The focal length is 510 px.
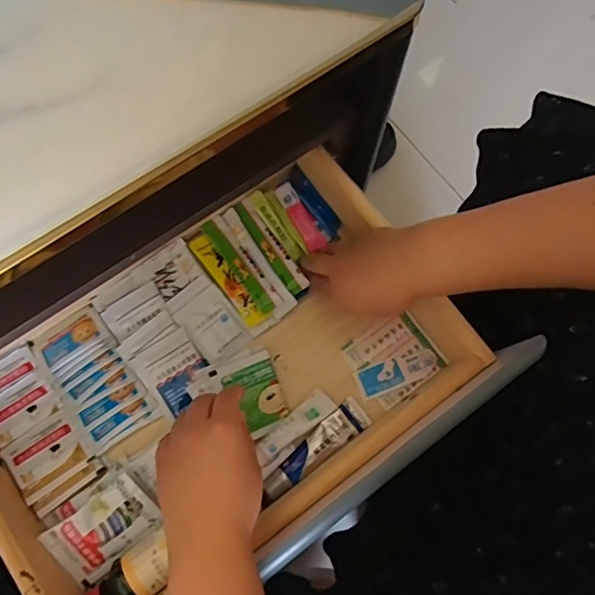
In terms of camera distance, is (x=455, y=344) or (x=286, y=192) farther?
(x=286, y=192)

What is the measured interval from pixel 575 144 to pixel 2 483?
56.1cm

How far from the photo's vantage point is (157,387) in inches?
19.07

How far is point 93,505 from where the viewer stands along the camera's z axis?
43.8 cm

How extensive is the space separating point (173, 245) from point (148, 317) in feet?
0.251

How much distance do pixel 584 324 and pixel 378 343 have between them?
0.180 metres

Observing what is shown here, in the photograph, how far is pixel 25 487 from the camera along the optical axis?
1.473ft

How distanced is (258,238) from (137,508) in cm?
27.1

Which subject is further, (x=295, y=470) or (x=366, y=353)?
(x=366, y=353)

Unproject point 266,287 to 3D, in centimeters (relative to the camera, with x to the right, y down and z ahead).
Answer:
(-3.0, -1.0, 50.1)

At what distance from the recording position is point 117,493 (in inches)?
17.27

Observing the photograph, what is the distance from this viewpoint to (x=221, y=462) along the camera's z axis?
344 mm

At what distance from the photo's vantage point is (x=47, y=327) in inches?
19.67

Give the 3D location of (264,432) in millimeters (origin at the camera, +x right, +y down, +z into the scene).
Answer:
(-30, 125, 477)

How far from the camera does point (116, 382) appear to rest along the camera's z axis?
485 mm

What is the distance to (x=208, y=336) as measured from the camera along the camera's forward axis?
50.2 cm

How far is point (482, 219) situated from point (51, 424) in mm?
408

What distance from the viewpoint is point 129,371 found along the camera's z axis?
1.594ft

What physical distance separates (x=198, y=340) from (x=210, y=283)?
0.057 m

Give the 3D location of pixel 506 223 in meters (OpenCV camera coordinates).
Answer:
(0.137, -0.049, 0.337)
